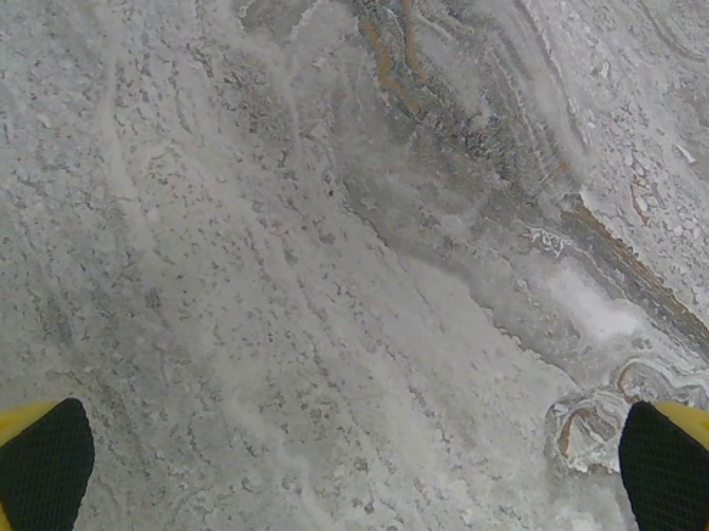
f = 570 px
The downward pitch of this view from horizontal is 68 deg.
